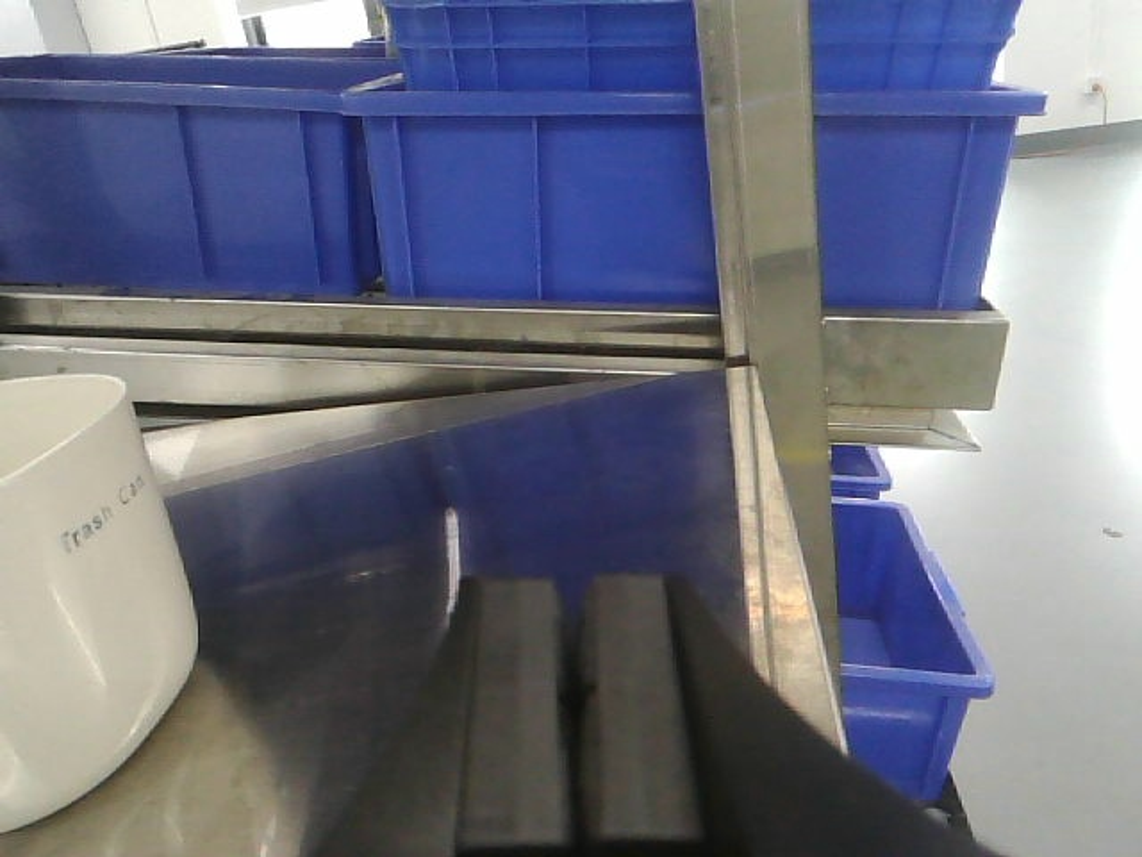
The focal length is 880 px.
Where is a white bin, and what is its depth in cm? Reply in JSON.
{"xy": [72, 590], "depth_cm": 28.0}
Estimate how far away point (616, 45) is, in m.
0.57
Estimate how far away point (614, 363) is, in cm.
61.0
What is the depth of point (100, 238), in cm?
71.2
